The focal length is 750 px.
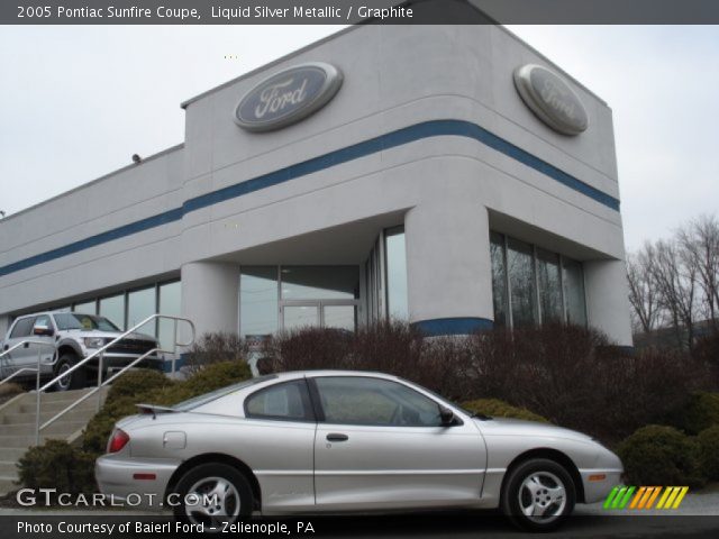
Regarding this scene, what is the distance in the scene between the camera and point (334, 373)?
6520mm

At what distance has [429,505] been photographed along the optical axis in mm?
6043

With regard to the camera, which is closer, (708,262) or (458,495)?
(458,495)

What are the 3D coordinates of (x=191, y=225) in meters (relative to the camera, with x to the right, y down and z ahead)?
(-4.26, -1.12, 18.94)

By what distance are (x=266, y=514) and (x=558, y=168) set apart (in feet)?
46.1

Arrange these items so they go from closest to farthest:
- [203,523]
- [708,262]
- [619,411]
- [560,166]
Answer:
[203,523] → [619,411] → [560,166] → [708,262]

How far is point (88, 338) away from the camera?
14.8 m

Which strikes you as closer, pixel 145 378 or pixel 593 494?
pixel 593 494

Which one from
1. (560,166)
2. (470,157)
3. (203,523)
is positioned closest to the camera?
(203,523)

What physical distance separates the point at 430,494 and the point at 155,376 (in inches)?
247

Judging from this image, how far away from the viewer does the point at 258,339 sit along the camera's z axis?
13.3 metres

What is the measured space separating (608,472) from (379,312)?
9.77 metres

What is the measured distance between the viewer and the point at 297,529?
21.0 feet

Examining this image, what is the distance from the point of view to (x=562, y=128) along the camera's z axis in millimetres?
18391

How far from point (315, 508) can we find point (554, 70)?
15952 millimetres

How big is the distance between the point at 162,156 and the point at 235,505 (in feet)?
55.4

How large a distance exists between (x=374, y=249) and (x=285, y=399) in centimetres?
1158

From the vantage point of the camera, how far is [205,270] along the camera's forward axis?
18547 mm

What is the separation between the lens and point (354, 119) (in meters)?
16.3

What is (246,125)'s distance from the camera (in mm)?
17938

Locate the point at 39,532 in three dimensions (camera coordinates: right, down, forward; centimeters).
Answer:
(-281, 232, 657)

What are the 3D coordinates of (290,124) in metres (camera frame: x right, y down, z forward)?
(-1.61, -3.39, 17.41)

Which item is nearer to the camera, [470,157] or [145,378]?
[145,378]
